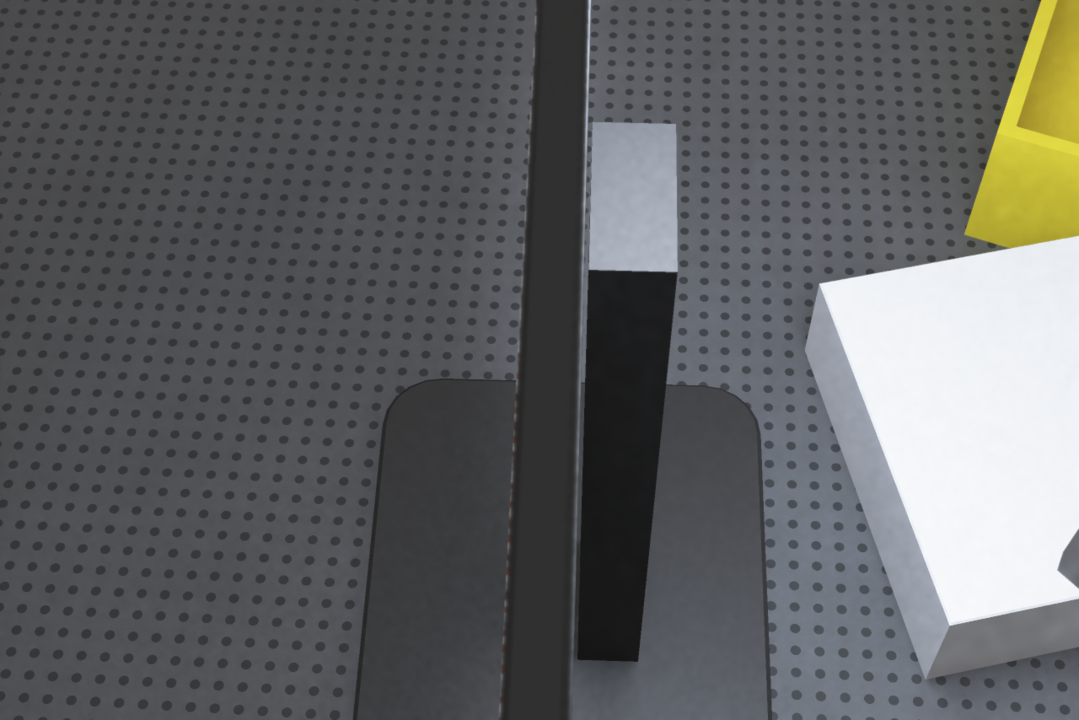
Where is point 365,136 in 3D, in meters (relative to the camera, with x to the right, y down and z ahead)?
(-0.089, -0.114, 0.882)

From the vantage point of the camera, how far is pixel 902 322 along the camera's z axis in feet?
2.458

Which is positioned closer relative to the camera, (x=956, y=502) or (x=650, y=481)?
(x=650, y=481)

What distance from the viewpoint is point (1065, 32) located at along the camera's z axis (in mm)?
914

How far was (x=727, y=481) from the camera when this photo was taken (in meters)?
0.757

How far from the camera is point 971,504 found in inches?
27.54

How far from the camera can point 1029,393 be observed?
72.9cm

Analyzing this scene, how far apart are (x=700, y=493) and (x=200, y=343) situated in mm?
246

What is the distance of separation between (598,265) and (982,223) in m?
0.401

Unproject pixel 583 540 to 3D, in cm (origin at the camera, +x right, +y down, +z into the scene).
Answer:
(1.6, 6.5, 62.3)

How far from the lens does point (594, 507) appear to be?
23.68 inches

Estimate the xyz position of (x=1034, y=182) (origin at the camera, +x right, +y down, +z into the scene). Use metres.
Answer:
(0.229, -0.082, 0.797)

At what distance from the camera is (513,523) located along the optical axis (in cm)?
21.6

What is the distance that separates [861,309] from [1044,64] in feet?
0.770

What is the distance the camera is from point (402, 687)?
27.75 inches

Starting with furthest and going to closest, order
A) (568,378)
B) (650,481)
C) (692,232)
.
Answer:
1. (692,232)
2. (650,481)
3. (568,378)

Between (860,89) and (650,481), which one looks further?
(860,89)

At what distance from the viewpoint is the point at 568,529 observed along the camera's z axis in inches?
8.48

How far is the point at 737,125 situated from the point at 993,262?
6.79 inches

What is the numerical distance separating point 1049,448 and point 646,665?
190mm

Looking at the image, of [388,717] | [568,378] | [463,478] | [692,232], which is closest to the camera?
[568,378]

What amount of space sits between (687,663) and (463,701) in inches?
3.68
